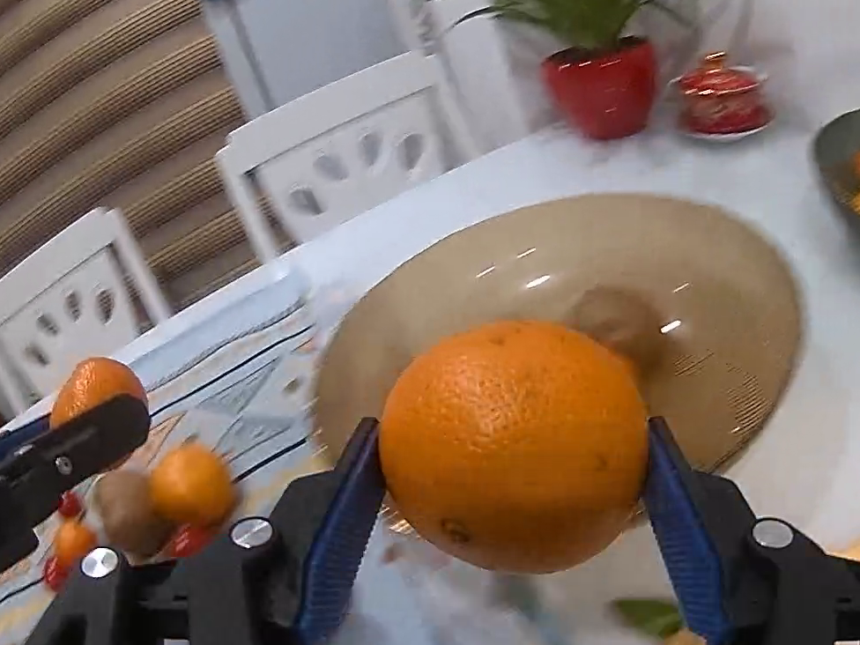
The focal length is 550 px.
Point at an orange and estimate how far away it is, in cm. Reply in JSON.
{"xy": [511, 428], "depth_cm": 9.4}
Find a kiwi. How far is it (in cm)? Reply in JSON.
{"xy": [139, 532], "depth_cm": 26.7}
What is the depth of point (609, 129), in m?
0.664
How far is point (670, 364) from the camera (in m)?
0.315
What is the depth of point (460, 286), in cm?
38.7
